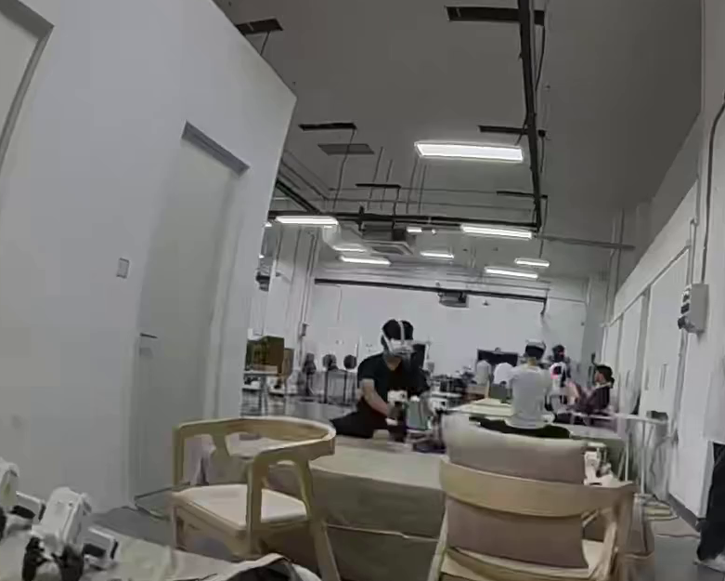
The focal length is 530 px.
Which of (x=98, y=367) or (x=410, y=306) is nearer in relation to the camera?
(x=98, y=367)

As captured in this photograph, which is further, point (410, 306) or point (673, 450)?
point (410, 306)

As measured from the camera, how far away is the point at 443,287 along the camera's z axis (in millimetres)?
7896

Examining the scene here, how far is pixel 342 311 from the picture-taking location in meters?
8.35

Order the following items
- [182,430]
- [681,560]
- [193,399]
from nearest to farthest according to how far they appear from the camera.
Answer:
1. [182,430]
2. [681,560]
3. [193,399]

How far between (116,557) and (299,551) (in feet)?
2.88

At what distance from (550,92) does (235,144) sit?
16.780ft

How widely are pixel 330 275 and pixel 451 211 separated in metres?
2.29

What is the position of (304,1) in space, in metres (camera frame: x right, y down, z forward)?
(-1.009, -3.634, 6.337)

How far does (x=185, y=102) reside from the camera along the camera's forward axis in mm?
3256

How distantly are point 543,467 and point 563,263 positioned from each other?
6947 millimetres

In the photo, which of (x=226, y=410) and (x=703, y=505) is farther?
(x=226, y=410)

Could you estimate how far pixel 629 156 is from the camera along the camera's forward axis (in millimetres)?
7775

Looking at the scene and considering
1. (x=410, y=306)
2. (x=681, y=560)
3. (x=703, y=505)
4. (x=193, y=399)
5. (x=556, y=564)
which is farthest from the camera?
(x=410, y=306)

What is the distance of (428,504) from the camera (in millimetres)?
1970

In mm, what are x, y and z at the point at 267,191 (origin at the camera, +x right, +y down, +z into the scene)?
(-794, -801, 4340)

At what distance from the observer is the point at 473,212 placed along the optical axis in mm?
8832

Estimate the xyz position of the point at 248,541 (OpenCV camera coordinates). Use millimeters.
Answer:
(-384, 709, 1474)

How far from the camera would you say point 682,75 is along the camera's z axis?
575.3cm

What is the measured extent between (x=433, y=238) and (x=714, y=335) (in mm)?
5497

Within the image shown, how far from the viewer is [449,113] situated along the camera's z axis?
856.0 centimetres

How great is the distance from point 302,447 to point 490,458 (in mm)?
641

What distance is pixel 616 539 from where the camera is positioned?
1.23m
